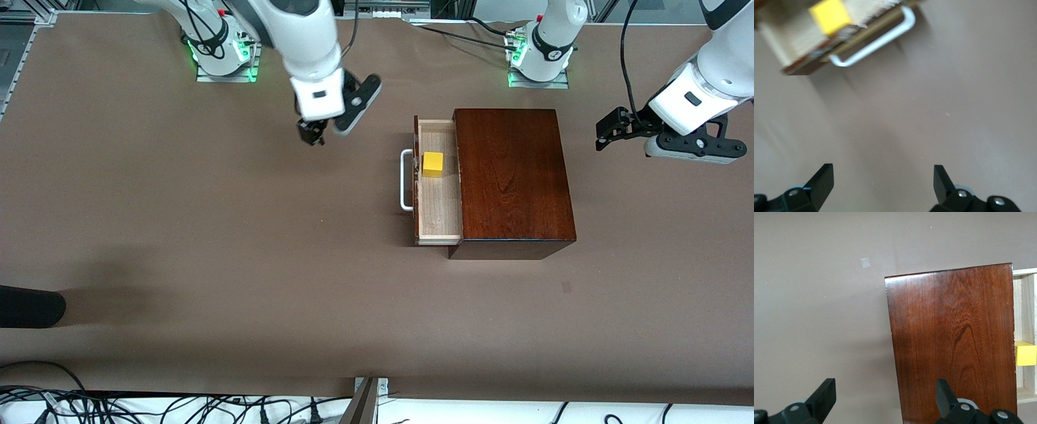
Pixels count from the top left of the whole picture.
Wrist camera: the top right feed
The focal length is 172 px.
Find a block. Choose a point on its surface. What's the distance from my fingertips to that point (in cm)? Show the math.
Where the fingertips would meet: pixel (885, 169), depth ~ 16.4 cm
Block: pixel (829, 15), depth ~ 29.1 cm
Ahead = object depth - fingertip depth = 29.1 - 16.4 = 12.7 cm
Right of the fingertips ~ -10.4 cm
Down from the fingertips ~ -21.7 cm
Straight-line distance = sqrt(ahead**2 + right**2 + down**2) = sqrt(12.7**2 + (-10.4)**2 + (-21.7)**2) = 27.2 cm
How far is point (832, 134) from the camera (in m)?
0.512
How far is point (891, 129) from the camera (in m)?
0.499
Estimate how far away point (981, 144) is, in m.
0.487
